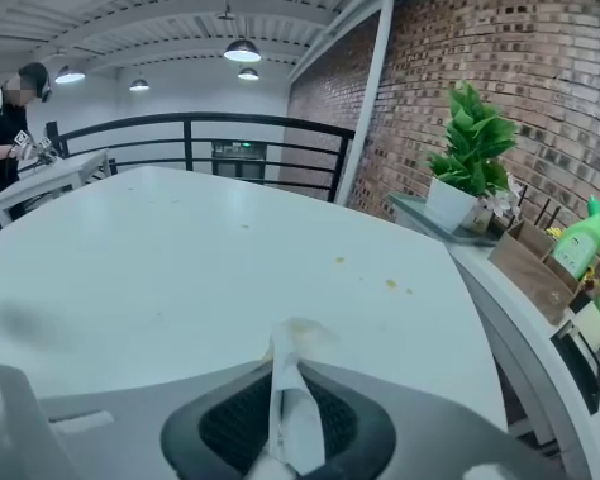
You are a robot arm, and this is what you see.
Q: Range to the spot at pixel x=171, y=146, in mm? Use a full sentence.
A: The distance from the camera to the spot at pixel x=171, y=146 is 3966 mm.
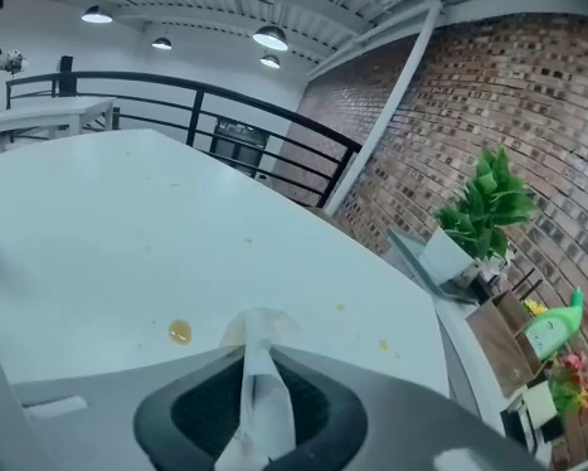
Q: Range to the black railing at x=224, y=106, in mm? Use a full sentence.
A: The distance from the camera to the black railing at x=224, y=106 is 4561 mm.
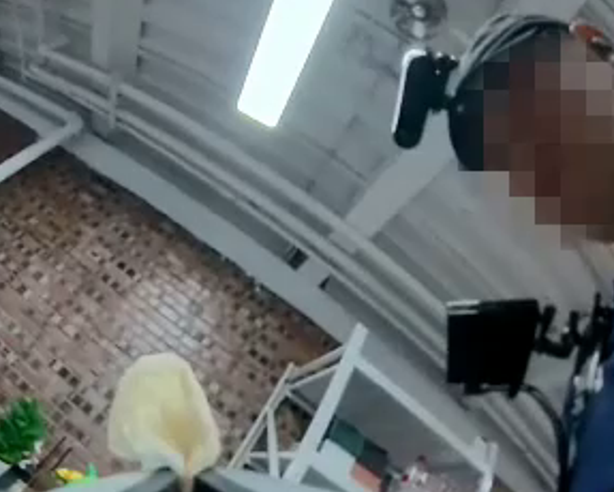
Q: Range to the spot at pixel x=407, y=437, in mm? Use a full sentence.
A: The distance from the camera to the spot at pixel x=407, y=437 is 1356 mm.
